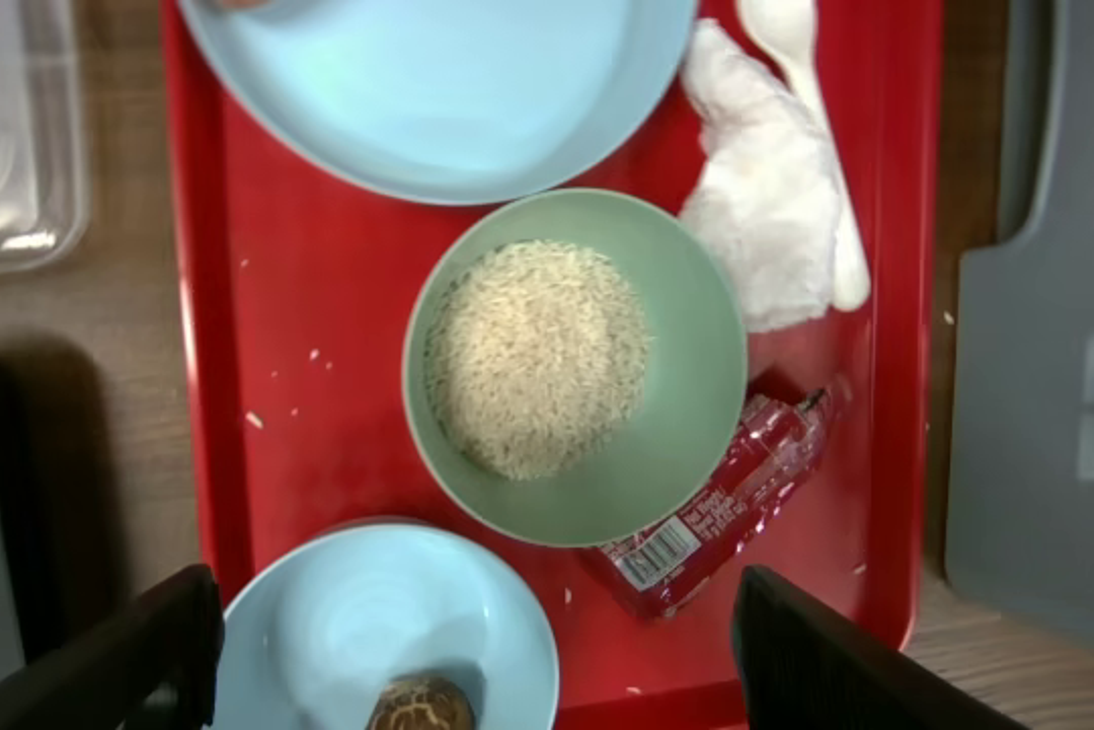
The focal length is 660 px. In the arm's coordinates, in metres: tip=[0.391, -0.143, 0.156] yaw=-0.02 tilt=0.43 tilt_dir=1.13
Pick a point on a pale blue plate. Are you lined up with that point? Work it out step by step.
Pale blue plate: at (456, 102)
Where the gripper would land: (410, 447)
Gap right in the image ~ 0.020 m
Gap up in the image ~ 0.123 m
Image right, in the arm's axes = (cos(yaw), sin(yaw)) = (cos(-0.02), sin(-0.02)) = (1.000, -0.020)
Image up, in the arm's axes = (-sin(yaw), cos(yaw)) = (0.020, 1.000)
Move = gap right * image right + gap up * image up = 0.020 * (1.000, -0.020) + 0.123 * (0.020, 1.000) = (0.022, 0.123) m
Goal = tip + move = (0.391, -0.143) + (0.022, 0.123) = (0.413, -0.020) m
Length of the move = sqrt(0.022**2 + 0.123**2) = 0.125 m
Lined up (within 0.02 m)? 0.125 >= 0.02, so no
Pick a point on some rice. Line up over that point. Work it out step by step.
Rice: at (537, 333)
Where the gripper would land: (410, 447)
Gap right in the image ~ 0.049 m
Gap up in the image ~ 0.037 m
Image right, in the arm's axes = (cos(yaw), sin(yaw)) = (cos(-0.02), sin(-0.02)) = (1.000, -0.020)
Image up, in the arm's axes = (-sin(yaw), cos(yaw)) = (0.020, 1.000)
Move = gap right * image right + gap up * image up = 0.049 * (1.000, -0.020) + 0.037 * (0.020, 1.000) = (0.050, 0.036) m
Goal = tip + move = (0.391, -0.143) + (0.050, 0.036) = (0.441, -0.107) m
Length of the move = sqrt(0.050**2 + 0.036**2) = 0.062 m
Lined up already (within 0.02 m)? 0.062 >= 0.02, so no
